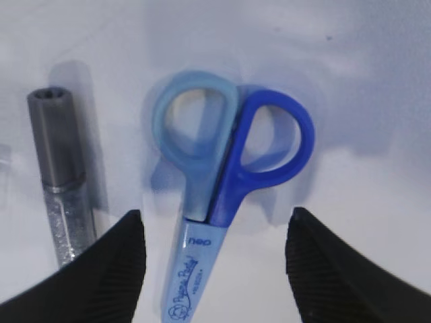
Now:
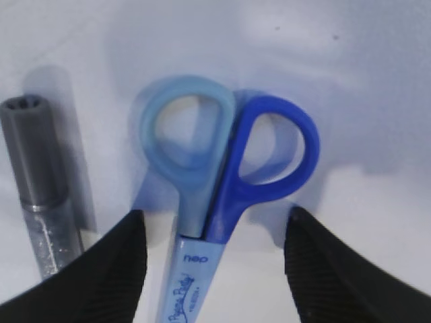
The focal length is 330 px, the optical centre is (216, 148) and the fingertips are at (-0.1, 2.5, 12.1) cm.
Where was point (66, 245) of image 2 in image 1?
[81, 224]
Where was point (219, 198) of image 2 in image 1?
[222, 184]
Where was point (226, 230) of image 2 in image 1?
[228, 215]
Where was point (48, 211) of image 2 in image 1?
[66, 193]
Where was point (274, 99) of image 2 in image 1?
[274, 93]
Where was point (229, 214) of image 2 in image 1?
[232, 199]
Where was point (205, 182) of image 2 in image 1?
[210, 170]
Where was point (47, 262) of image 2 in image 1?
[63, 241]
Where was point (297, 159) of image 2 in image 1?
[294, 149]
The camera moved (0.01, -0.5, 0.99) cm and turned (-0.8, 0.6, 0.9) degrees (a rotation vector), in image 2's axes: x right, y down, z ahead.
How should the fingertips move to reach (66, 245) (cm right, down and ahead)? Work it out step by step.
Match in image 1: (81, 224)
Lens distortion: small
With the camera's turn undone = (81, 224) rotated by (0.8, -0.6, -0.9) degrees = (79, 222)
Parallax in y = 222 - 245 = -23 px
Pixels from centre = 222 - 148 = 74 px
Depth = (focal length * move down - pixels from centre * move ahead) / parallax = (330 * (-0.5) - 74 * 0.99) / (-23) = (-165 - 73.26) / (-23) = -238.26 / (-23) = 10.4 cm
Right of the camera = (x - centre x) * depth / focal length = (66 - 216) * 10.4 / 330 = -4.7 cm
Down from the camera = (y - centre y) * depth / focal length = (245 - 148) * 10.4 / 330 = 3.1 cm
Offset = (right, down, depth) - fingertips = (-4.7, 3.1, 10.4) - (-0.1, 2.5, 12.1) = (-4.6, 0.6, -1.7) cm
Between the fingers? maybe
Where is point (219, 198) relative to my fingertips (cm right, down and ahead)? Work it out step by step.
Match in image 1: (222, 184)
Lens distortion: small
With the camera's turn undone = (222, 184) rotated by (0.8, -0.6, -0.9) degrees = (219, 179)
Parallax in y = 179 - 198 = -19 px
Pixels from centre = 179 - 148 = 31 px
Depth = (focal length * move down - pixels from centre * move ahead) / parallax = (330 * (-0.5) - 31 * 0.99) / (-19) = (-165 - 30.69) / (-19) = -195.69 / (-19) = 10.3 cm
Right of the camera = (x - centre x) * depth / focal length = (219 - 216) * 10.3 / 330 = 0.1 cm
Down from the camera = (y - centre y) * depth / focal length = (198 - 148) * 10.3 / 330 = 1.6 cm
Offset = (right, down, depth) - fingertips = (0.1, 1.6, 10.3) - (-0.1, 2.5, 12.1) = (0.2, -0.9, -1.8) cm
Between the fingers? maybe
